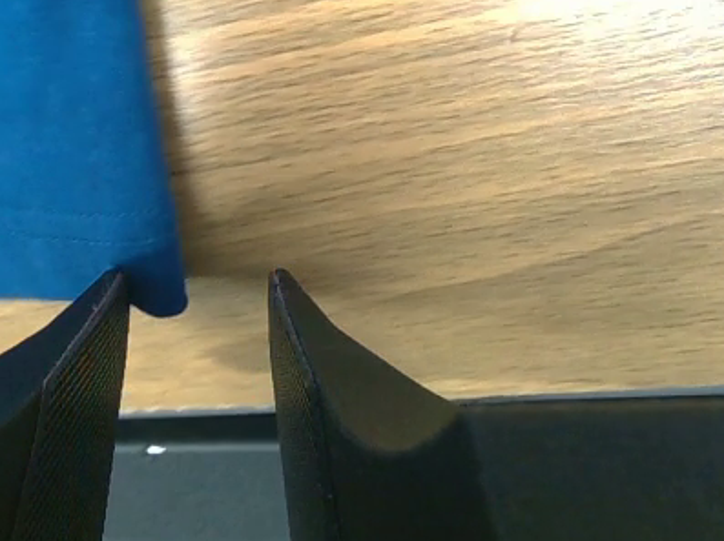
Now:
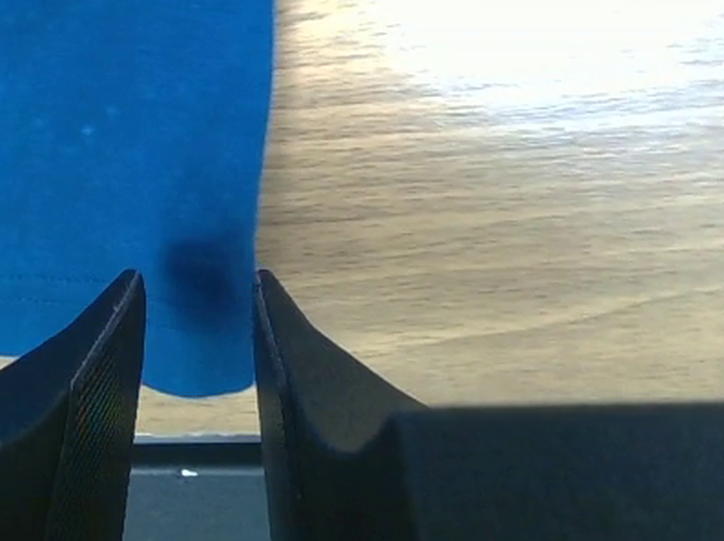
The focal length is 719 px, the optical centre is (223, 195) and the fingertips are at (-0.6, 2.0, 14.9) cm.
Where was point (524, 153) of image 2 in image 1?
[450, 59]
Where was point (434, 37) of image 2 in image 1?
out of view
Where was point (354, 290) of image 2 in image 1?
[281, 243]
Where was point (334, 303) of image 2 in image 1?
[261, 259]
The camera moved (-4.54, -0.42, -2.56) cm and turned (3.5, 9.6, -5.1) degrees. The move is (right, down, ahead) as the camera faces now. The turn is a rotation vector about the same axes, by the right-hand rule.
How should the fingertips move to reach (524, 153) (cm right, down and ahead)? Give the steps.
Same point in image 1: (450, 59)
Lens distortion: small
With the camera's turn undone = (450, 59) rotated by (-3.5, -9.6, 5.1) degrees = (330, 123)
Shift in x = 330 − 524 = -194 px
Pixels from centre = 330 − 223 = 107 px
Depth = (focal length × move right − pixels from centre × move ahead) / shift = (719 × (-4.54) − 107 × (-2.56)) / (-194) = (-3264.26 − (-273.92)) / (-194) = -2990.34 / (-194) = 15.4 cm
Right of the camera = (x − centre x) × depth / focal length = (524 − 223) × 15.4 / 719 = 6.4 cm
Down from the camera = (y − centre y) × depth / focal length = (153 − 195) × 15.4 / 719 = -0.9 cm
From the fingertips = (right, down, depth) − fingertips = (6.4, -0.9, 15.4) − (-0.6, 2.0, 14.9) = (7.0, -2.9, 0.5) cm
Would closing now pinch that exact spot? no
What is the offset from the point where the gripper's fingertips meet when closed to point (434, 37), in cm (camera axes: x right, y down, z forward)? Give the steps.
Same point in image 1: out of view, so can't triangulate
Estimated depth ≈ 14.5 cm
Right of the camera = (x − centre x) × depth / focal length = (434 − 223) × 14.5 / 719 = 4.3 cm
Down from the camera = (y − centre y) × depth / focal length = (37 − 195) × 14.5 / 719 = -3.2 cm
From the fingertips = (right, down, depth) − fingertips = (4.3, -3.2, 14.5) − (-0.6, 2.0, 14.9) = (4.9, -5.2, -0.4) cm
Would closing now pinch that exact spot? no
